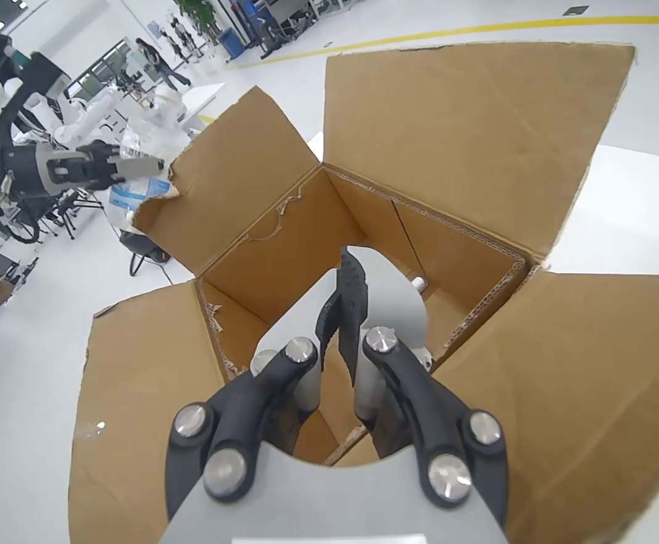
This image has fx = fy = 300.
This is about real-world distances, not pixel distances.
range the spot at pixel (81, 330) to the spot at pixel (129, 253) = 759 millimeters
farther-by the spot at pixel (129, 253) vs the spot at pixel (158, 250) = 579 millimeters
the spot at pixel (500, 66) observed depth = 176 millimeters
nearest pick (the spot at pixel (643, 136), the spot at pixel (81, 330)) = the spot at pixel (643, 136)
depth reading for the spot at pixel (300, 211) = 423 millimeters
